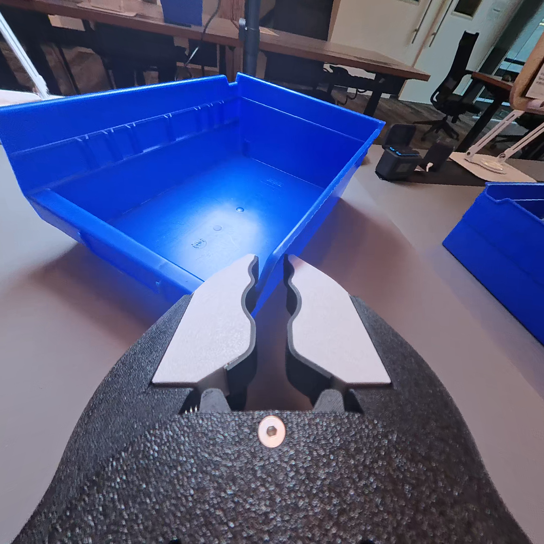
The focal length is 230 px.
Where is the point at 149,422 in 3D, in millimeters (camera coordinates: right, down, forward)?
(-29, 36, 55)

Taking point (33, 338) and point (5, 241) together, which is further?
point (5, 241)

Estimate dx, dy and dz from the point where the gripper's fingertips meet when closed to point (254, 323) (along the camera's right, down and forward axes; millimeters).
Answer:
(-6, 27, -63)

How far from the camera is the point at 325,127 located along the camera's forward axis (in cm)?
29.8

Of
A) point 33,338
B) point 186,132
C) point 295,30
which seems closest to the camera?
point 33,338

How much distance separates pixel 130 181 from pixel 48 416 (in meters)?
0.212

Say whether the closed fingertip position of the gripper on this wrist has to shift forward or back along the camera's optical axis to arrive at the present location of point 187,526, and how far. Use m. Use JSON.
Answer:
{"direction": "back", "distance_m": 0.106}

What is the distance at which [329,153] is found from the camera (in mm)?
313

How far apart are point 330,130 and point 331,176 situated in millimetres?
57

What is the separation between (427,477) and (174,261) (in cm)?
22.3

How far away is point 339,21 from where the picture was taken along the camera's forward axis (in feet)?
11.208

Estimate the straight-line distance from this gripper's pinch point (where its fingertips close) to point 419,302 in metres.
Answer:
0.186

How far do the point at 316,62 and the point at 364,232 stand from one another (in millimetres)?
1860

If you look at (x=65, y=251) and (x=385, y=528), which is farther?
(x=65, y=251)

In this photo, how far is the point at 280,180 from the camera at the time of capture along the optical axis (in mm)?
342

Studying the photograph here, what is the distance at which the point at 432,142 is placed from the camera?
299.7 cm

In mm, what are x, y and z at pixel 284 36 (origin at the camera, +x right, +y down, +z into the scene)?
(82, -1602, 1551)

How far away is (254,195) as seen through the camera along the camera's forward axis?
30.8 centimetres

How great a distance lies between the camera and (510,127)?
3310 mm

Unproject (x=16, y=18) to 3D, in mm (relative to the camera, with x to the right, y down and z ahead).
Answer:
(-1171, -1164, 1047)

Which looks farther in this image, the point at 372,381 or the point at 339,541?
the point at 372,381

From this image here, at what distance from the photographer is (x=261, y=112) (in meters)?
0.324

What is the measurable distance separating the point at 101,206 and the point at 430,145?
12.507 feet

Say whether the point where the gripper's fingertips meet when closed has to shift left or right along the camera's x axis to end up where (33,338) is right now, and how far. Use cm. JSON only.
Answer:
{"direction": "left", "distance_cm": 16.7}

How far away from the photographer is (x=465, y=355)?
0.683 ft

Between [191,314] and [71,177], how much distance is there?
0.205 meters

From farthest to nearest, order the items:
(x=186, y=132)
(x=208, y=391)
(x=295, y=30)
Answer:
(x=295, y=30)
(x=186, y=132)
(x=208, y=391)
